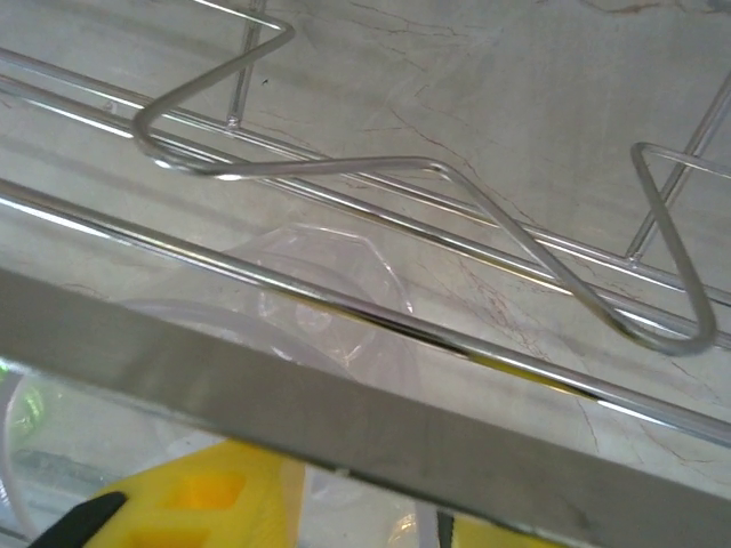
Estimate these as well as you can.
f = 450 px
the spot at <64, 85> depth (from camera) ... 14.8 centimetres
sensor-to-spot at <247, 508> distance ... 6.0 centimetres
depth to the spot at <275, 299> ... 16.4 centimetres
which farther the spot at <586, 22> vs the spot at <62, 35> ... The spot at <62, 35>
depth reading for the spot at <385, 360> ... 16.5 centimetres
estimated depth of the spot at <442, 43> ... 12.7 centimetres
